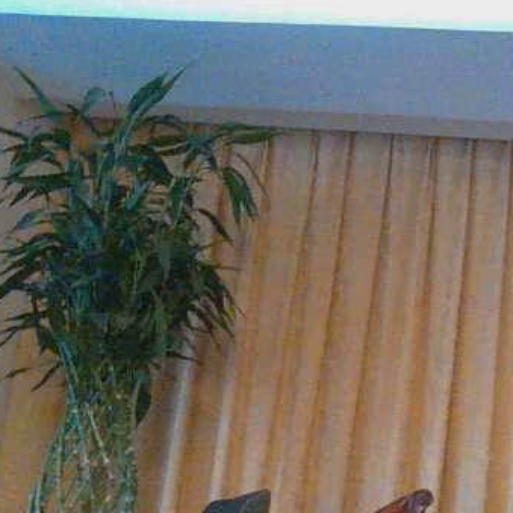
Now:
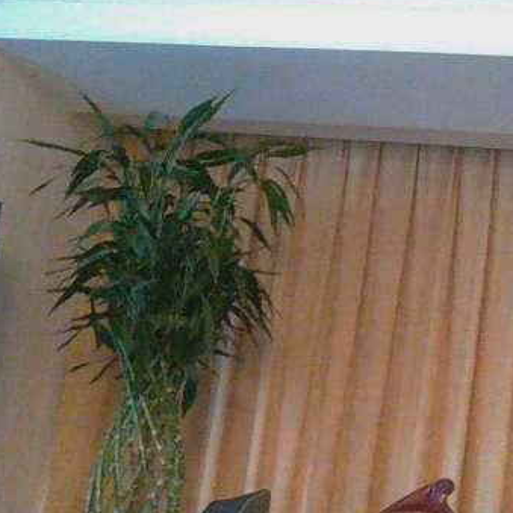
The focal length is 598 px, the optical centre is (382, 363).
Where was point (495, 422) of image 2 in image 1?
[476, 428]
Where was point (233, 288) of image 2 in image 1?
[191, 284]
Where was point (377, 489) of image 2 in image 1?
[351, 502]
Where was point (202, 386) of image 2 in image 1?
[157, 392]
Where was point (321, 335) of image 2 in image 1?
[290, 336]
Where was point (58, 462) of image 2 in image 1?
[4, 477]
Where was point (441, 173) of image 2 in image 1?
[416, 164]
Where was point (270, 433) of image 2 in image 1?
[235, 442]
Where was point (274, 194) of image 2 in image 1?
[235, 183]
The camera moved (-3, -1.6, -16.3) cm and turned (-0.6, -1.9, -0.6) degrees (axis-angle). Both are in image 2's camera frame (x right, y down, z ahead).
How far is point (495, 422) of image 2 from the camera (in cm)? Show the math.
Same point in image 1: (476, 428)
Lens distortion: small
Corrected for the turn = (476, 428) rotated by (0.6, 1.9, 0.6) degrees = (496, 423)
Shift in x = 496 − 495 = 1 px, too small to triangulate
Depth by eye ≈ 252.4 cm
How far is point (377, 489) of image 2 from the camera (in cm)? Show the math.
Same point in image 1: (351, 502)
Lens distortion: small
Corrected for the turn = (351, 502) rotated by (0.6, 1.9, 0.6) degrees = (369, 495)
Shift in x = 369 − 377 = -8 px, too small to triangulate
Depth by eye ≈ 256.1 cm
